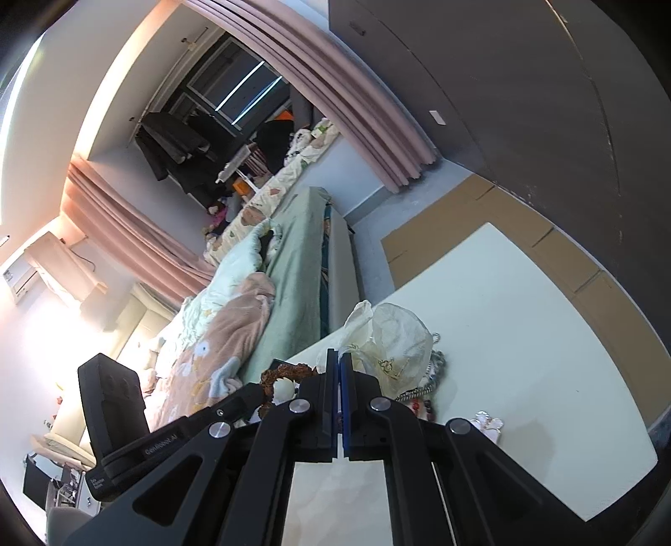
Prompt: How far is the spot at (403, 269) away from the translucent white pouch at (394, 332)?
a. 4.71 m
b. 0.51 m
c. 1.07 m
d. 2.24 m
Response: c.

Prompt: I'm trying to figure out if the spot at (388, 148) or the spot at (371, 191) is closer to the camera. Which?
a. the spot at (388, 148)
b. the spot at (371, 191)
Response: a.

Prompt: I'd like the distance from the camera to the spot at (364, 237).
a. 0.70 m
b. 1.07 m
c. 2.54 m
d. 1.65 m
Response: d.

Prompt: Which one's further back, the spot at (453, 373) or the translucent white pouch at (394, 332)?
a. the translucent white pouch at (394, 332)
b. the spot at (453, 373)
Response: b.

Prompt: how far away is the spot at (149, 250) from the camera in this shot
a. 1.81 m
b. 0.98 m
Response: a.

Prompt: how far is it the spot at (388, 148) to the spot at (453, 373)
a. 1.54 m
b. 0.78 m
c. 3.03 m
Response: a.

